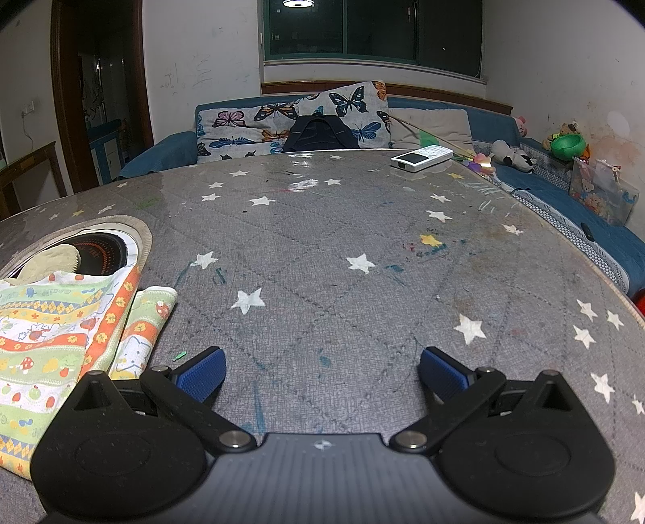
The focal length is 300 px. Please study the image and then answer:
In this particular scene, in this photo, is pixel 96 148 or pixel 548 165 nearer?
pixel 548 165

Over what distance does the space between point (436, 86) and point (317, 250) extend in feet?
8.823

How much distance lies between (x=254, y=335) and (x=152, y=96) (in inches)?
82.61

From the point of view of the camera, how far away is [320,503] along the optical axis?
4.0 cm

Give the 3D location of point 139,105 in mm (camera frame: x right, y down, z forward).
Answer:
(-1217, -1160, 1467)

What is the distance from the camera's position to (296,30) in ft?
6.019

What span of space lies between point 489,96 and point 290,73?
6.110 feet

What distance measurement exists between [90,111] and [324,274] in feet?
12.747

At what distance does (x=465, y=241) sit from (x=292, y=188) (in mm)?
209

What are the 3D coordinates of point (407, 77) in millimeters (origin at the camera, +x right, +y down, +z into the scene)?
(710, -1701, 2032)

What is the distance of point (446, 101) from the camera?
6.213ft

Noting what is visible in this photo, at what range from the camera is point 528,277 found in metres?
0.211

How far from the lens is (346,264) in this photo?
0.224 m

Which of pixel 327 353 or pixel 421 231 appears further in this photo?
pixel 421 231

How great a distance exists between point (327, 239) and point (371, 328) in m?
0.105

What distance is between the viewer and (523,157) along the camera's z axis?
1.594m

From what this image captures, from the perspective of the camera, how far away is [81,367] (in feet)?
0.393

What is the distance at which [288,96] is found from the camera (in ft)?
5.015

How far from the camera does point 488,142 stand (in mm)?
1713

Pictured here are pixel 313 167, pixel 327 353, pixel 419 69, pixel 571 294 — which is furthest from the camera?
pixel 419 69

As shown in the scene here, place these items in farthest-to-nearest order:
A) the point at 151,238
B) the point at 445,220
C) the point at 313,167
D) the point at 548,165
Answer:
the point at 548,165 > the point at 313,167 > the point at 445,220 > the point at 151,238

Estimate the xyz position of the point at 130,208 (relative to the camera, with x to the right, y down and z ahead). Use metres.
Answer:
(-0.257, -0.096, 0.333)

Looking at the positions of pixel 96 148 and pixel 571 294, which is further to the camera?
pixel 96 148
